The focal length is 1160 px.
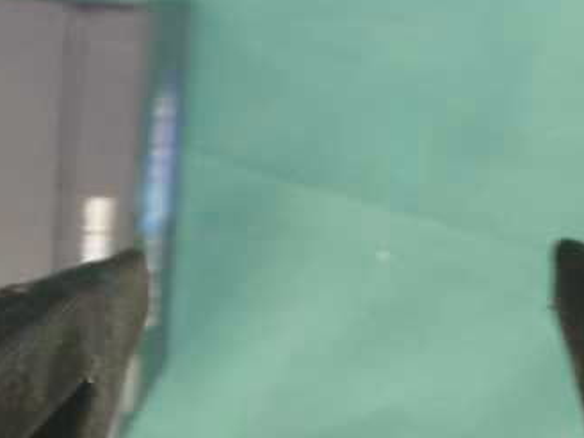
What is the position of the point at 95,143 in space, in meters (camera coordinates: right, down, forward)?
(-0.060, -0.023, 0.354)

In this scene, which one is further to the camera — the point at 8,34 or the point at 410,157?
the point at 410,157

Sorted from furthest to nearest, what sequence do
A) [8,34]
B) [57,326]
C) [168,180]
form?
[168,180] → [8,34] → [57,326]

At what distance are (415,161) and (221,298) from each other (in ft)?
0.302

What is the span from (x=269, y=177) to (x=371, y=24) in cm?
6.9

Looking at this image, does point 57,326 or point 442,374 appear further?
point 442,374

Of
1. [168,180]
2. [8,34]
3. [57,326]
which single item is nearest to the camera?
[57,326]

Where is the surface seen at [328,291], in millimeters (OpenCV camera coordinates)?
(14, 28, 449)

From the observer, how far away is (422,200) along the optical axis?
0.440 m

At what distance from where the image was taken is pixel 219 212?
1.462ft

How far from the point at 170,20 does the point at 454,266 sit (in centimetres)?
14.4

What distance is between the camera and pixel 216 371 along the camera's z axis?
45.7 centimetres

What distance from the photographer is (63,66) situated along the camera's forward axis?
35.0 centimetres

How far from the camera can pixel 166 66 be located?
0.390 meters

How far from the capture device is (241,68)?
43.5 centimetres

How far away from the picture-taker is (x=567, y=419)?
453 millimetres

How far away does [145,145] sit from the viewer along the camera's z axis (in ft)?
1.215

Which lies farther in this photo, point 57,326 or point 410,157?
point 410,157

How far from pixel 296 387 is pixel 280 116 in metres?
0.107

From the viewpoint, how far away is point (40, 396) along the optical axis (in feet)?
0.420

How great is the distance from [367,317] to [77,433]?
315 mm

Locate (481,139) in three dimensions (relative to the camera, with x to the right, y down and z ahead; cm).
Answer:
(7.2, -3.0, 43.5)

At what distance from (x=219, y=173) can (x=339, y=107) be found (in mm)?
52
